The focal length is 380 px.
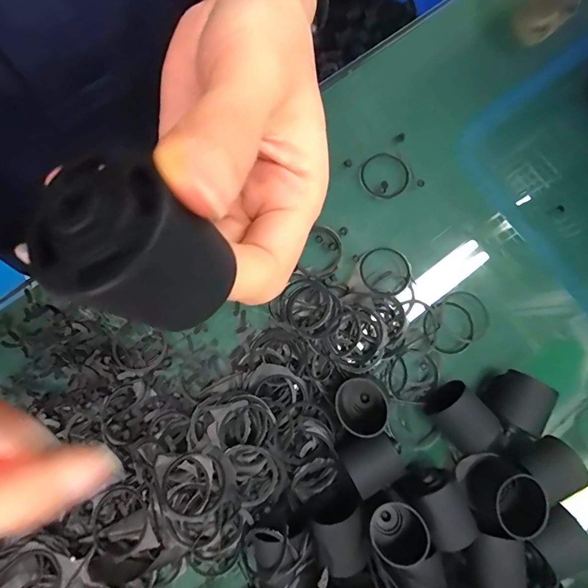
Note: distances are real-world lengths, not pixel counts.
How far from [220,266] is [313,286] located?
0.17 metres

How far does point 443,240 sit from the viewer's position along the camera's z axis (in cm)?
25.4

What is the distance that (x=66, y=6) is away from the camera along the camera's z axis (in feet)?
0.43

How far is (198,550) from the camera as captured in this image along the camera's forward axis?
227mm

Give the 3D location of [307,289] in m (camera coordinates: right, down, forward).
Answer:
(0.009, -0.004, 0.256)

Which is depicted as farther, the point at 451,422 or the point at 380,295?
the point at 380,295

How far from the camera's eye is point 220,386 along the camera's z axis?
0.25 m

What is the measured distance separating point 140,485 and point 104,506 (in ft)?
0.09

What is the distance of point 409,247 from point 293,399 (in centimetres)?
12.7

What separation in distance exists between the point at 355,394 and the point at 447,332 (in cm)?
7.3

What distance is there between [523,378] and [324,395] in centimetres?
11.9

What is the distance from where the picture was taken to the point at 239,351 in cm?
25.1

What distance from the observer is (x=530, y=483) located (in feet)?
0.75

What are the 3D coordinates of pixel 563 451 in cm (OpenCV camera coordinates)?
(15.4, 8.9, 22.7)

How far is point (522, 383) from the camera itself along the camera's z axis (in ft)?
0.77

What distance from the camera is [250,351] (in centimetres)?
24.9

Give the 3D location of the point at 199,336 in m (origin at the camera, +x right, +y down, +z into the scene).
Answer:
(-0.062, 0.027, 0.251)

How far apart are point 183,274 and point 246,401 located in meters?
0.16

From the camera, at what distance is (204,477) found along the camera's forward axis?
0.761 ft
